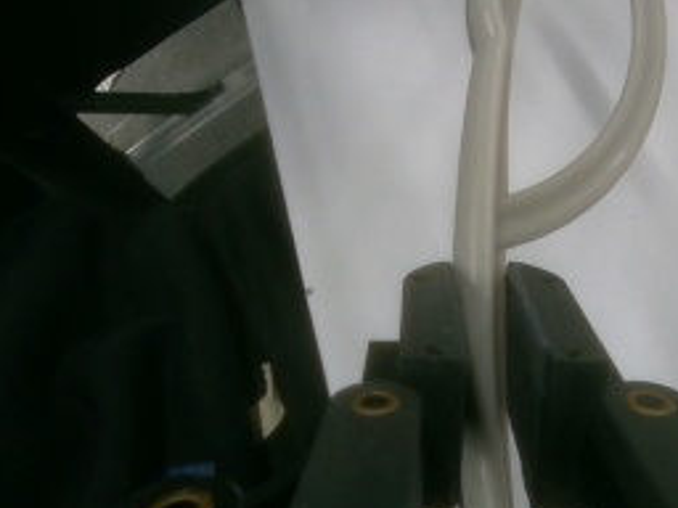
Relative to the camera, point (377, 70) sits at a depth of 0.26 m.
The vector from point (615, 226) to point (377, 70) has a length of 0.13 m.
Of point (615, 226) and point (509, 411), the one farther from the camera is point (615, 226).
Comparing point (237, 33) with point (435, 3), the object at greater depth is point (237, 33).
